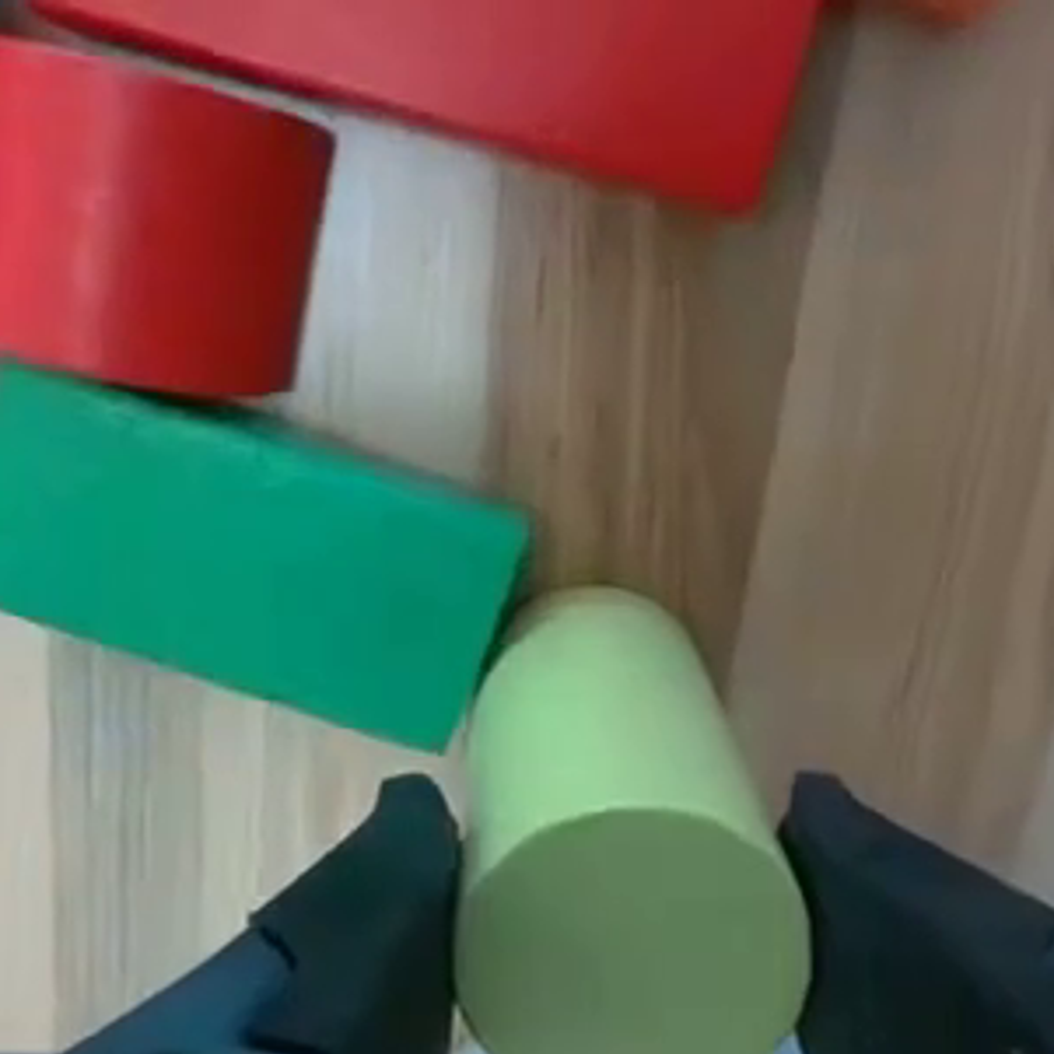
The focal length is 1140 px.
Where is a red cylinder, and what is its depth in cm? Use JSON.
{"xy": [134, 215], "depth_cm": 11.1}
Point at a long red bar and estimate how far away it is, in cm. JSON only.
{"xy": [495, 71], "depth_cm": 10.9}
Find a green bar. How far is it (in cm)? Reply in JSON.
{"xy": [232, 558], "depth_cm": 12.5}
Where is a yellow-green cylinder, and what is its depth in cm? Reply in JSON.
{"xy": [625, 898], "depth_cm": 8.5}
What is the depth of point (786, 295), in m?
0.130
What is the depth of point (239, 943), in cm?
7.2
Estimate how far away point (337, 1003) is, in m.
0.065
